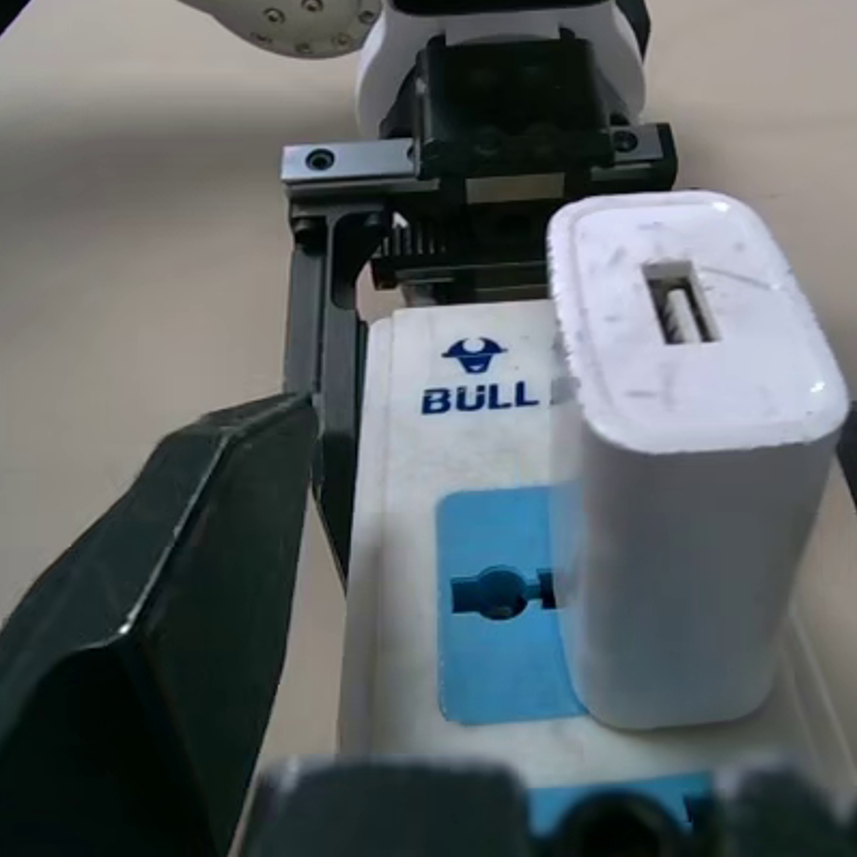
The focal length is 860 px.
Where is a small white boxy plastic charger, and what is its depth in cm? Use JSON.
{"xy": [698, 399], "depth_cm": 8.0}
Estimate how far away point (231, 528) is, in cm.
7.2
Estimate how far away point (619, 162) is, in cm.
16.4
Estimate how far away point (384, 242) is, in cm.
18.2
